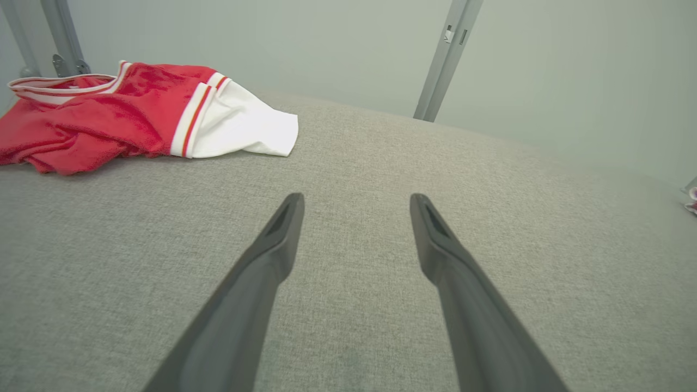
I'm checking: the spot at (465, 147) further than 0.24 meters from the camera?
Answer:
yes
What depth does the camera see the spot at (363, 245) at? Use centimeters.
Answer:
20.0 centimeters, roughly.
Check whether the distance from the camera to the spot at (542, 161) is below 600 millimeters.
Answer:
yes
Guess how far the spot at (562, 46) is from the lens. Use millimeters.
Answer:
It's roughly 617 millimeters from the lens.
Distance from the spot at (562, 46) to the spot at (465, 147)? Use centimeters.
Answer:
I get 52.4 centimeters.
